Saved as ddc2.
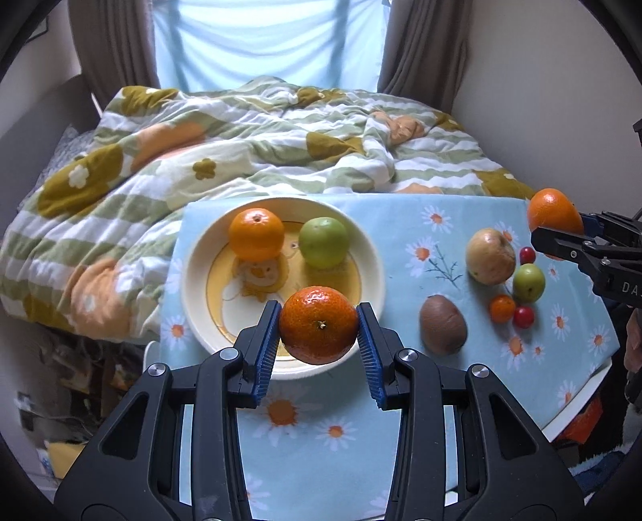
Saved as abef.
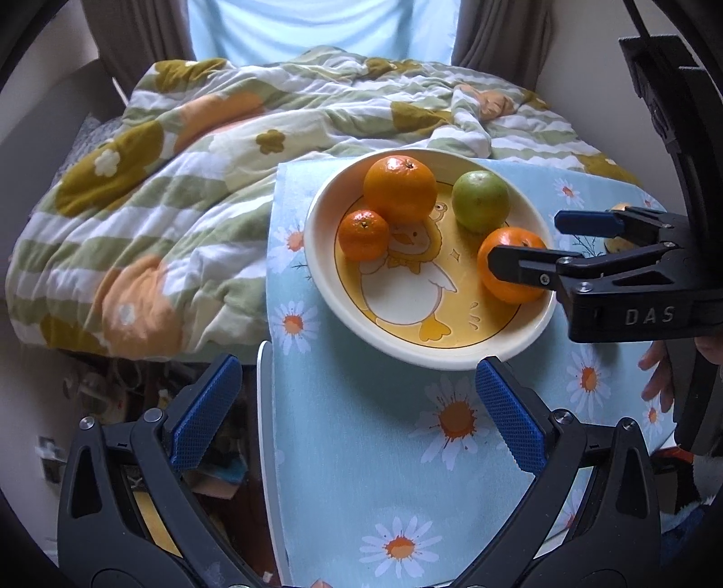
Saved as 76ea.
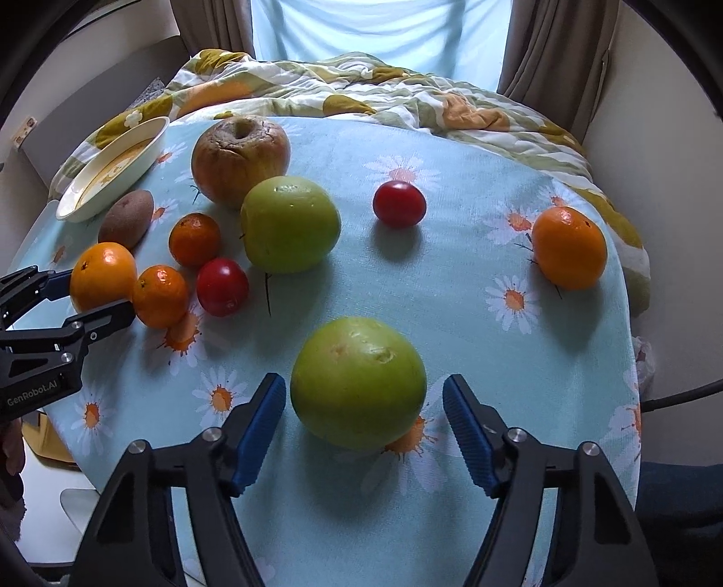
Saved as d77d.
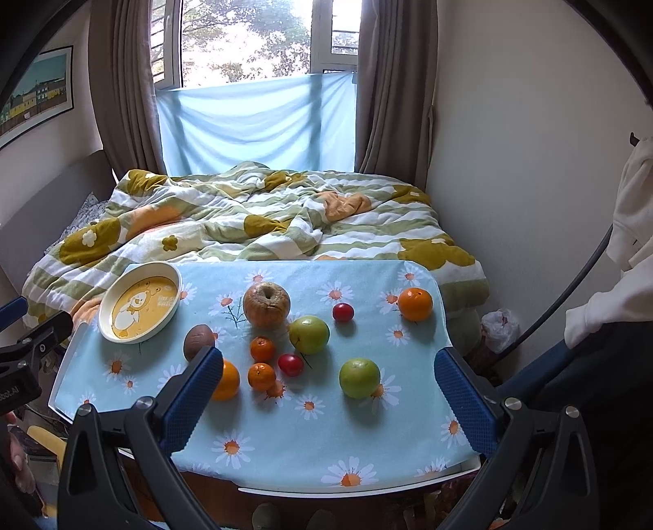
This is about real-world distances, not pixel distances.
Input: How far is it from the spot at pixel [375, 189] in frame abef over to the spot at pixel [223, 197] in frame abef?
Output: 0.436 m.
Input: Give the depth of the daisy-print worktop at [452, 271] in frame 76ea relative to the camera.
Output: 0.158 m.
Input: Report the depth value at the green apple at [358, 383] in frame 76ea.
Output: 0.084 m.
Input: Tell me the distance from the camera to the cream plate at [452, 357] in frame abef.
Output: 0.151 m.
